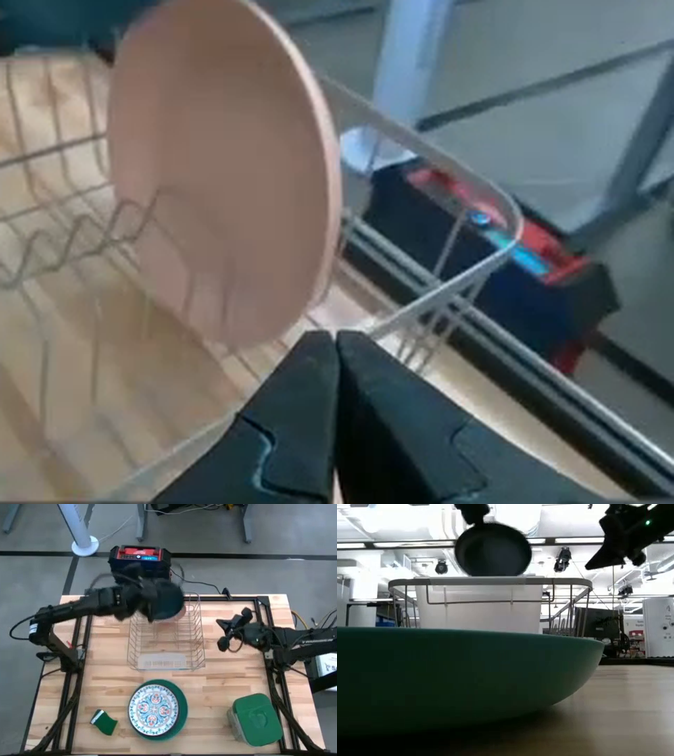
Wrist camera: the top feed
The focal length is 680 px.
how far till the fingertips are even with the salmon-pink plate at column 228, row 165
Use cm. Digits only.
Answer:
25.7
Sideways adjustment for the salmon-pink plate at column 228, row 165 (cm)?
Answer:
4.2 left
